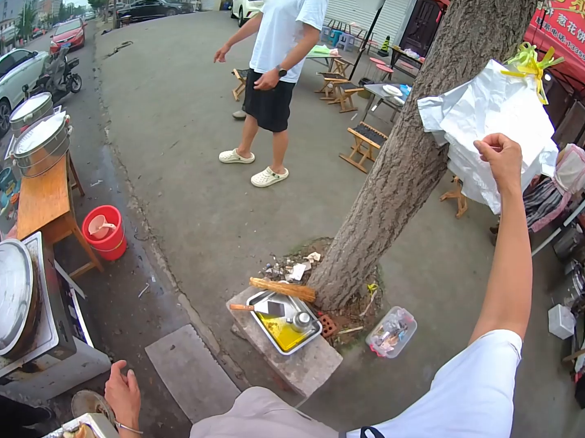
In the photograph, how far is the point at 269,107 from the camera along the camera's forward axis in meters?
1.397

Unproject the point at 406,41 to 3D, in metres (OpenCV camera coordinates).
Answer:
(2.901, -4.665, 4.883)

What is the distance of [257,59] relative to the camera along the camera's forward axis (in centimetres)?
119.5

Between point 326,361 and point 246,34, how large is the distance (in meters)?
1.896

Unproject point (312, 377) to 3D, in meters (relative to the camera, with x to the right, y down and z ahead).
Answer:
(0.084, 0.768, 1.047)

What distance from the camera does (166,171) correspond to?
6.674ft

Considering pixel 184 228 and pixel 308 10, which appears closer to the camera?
pixel 308 10

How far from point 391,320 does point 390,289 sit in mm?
294

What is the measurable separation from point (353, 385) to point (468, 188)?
120.3 cm

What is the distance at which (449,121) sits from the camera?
41.0cm

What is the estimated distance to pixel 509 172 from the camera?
30.5 cm

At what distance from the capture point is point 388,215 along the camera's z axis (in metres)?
0.784

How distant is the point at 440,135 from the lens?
53.4 cm

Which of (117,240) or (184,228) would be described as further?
(184,228)

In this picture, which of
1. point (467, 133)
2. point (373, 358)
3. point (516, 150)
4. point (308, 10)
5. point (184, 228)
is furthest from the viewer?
point (184, 228)

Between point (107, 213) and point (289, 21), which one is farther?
point (107, 213)

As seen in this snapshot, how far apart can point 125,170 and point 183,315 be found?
5.005 ft

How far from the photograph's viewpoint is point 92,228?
1.318 meters

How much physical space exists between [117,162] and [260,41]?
6.220 ft

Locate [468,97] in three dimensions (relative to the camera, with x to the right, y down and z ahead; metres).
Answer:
(0.347, -0.244, 0.367)

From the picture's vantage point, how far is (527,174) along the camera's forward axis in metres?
0.327

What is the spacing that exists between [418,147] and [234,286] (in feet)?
4.200

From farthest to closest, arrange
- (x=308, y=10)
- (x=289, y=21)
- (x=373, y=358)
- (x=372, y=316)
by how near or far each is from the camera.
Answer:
1. (x=372, y=316)
2. (x=373, y=358)
3. (x=289, y=21)
4. (x=308, y=10)
